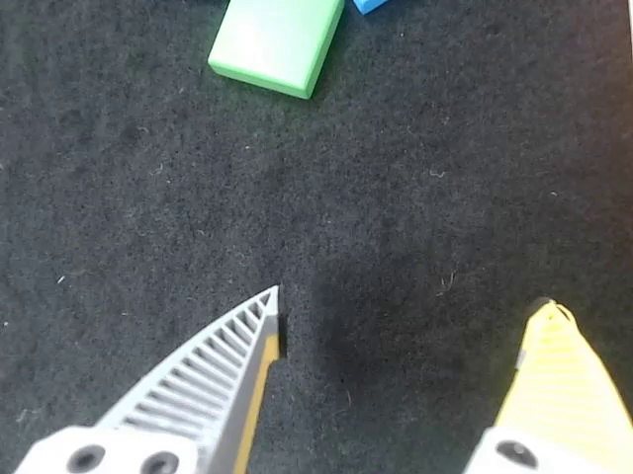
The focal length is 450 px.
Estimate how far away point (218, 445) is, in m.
0.077
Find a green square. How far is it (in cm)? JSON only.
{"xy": [278, 39], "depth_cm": 14.1}
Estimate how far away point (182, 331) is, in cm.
14.6
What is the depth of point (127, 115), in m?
0.160
